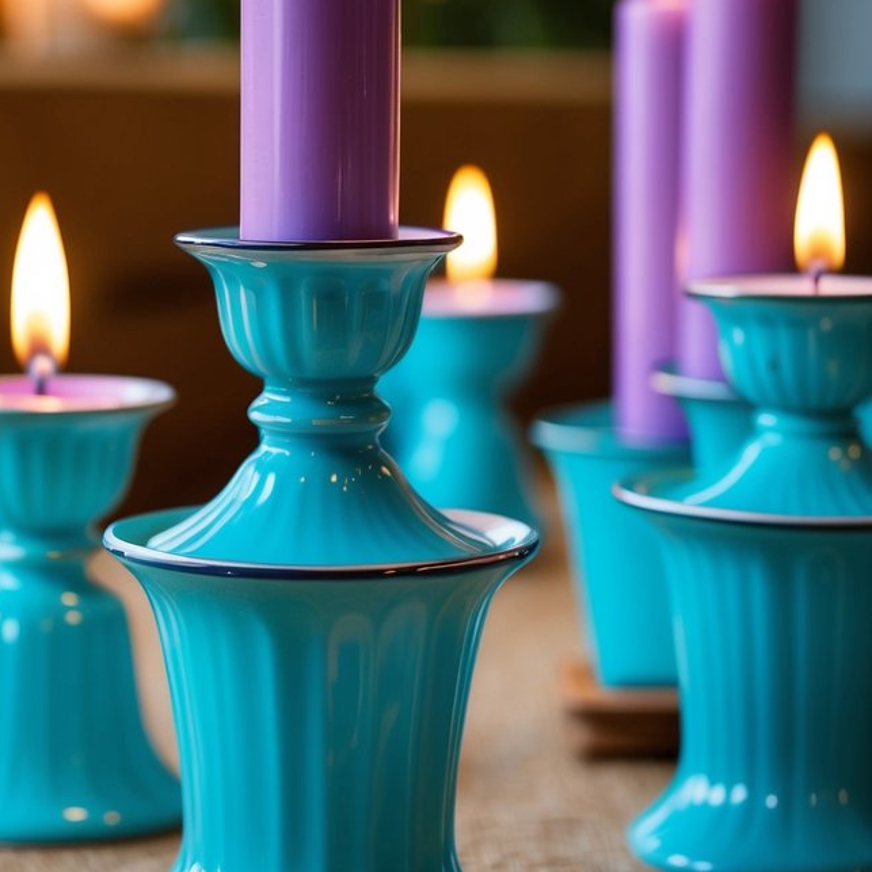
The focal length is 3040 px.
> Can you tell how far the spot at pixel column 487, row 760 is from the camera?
0.754m
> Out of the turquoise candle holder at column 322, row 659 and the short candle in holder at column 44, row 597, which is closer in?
the turquoise candle holder
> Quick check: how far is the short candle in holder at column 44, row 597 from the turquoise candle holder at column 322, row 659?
0.134m
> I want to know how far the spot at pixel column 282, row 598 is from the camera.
0.571m
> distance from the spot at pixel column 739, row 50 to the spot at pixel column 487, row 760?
0.187m
